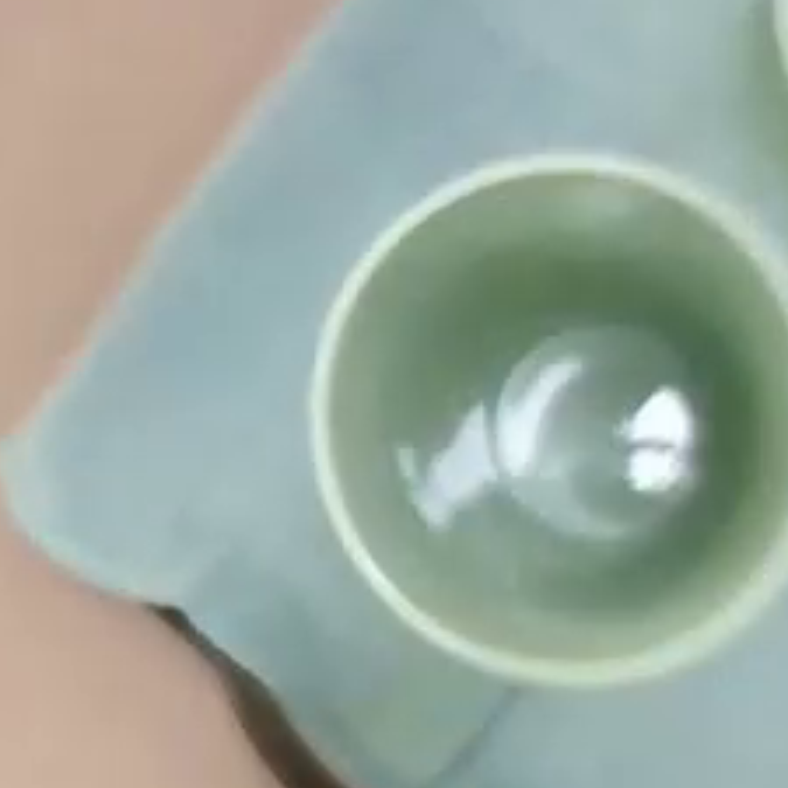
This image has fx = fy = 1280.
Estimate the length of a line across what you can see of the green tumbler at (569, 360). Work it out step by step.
Real span ≈ 8.7 cm
Edge pixels: (569, 166), (569, 684)
Apparent span = 684 - 166 = 518 px
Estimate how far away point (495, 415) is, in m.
0.366
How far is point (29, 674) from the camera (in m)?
0.398
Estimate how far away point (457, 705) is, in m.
0.367
